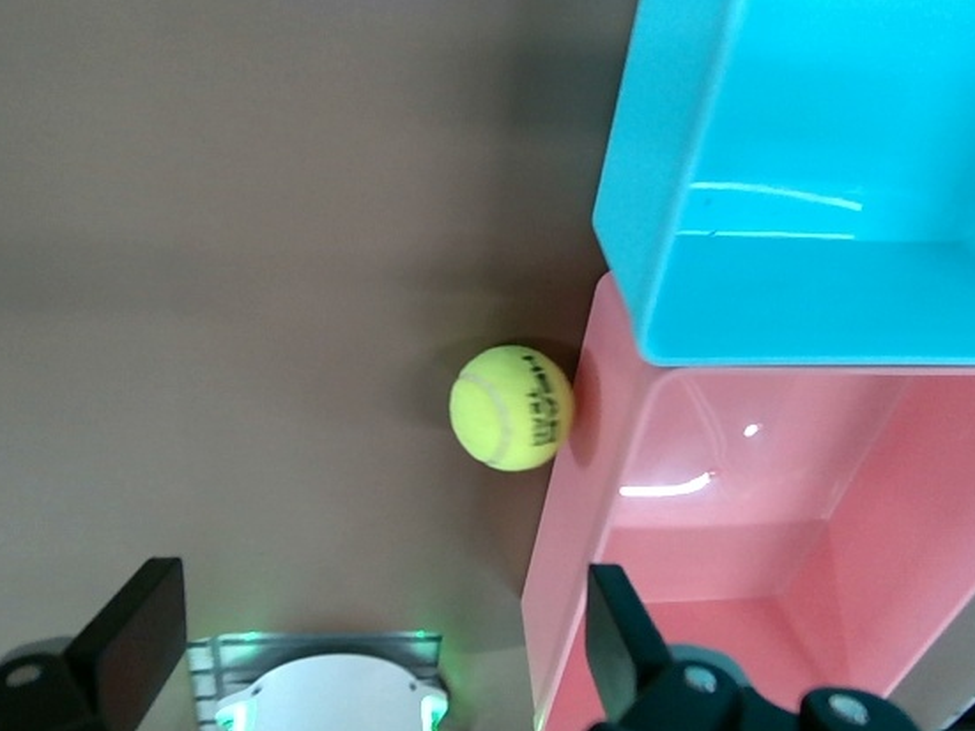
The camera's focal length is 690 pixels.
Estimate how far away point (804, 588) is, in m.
0.524
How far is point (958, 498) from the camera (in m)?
0.398
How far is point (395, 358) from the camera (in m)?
0.385
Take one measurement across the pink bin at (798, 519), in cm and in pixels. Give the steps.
True size ≈ 24.8 cm
Edge pixels: (545, 503), (963, 605)
Size in the image = √((963 − 545)² + (605 − 503)²) = 430 px
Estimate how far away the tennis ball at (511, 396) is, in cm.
35.9
